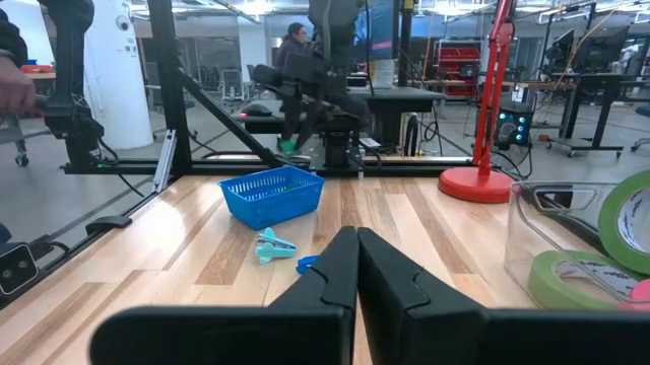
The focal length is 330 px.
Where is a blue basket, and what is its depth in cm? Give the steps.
Location: (271, 196)
Edges: (228, 208), (322, 185)
Size in pixels = √((322 - 228)² + (208 - 185)²) = 97 px
Actual size ≈ 15.7 cm
Distance = focal length × actual size / size in pixels = 330 × 15.7 / 97 = 53.4 cm
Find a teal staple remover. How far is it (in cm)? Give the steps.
Location: (274, 247)
Edges: (255, 249), (285, 241)
Size in pixels = √((285 - 255)² + (249 - 241)²) = 31 px
Actual size ≈ 4.3 cm
Distance = focal length × actual size / size in pixels = 330 × 4.3 / 31 = 45.8 cm
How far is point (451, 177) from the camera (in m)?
0.675
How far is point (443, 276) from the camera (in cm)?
40.4
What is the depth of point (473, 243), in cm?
47.7
